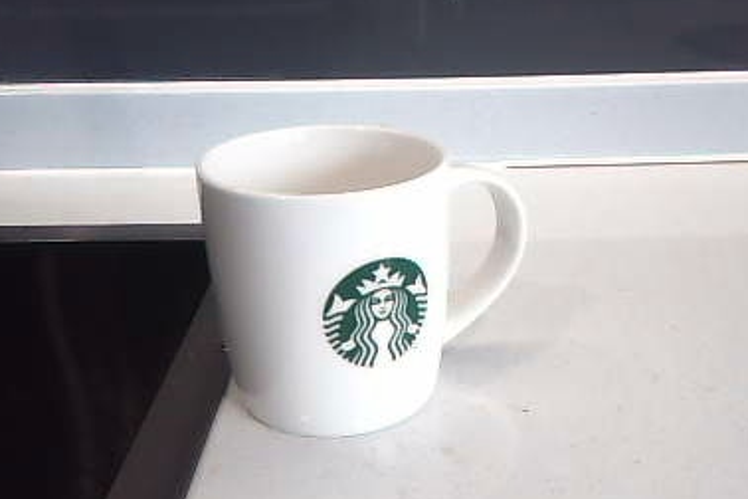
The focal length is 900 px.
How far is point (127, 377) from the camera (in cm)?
37.1
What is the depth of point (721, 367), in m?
0.358
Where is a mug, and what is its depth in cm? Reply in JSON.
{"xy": [325, 216], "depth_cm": 27.4}
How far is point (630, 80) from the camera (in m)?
0.583
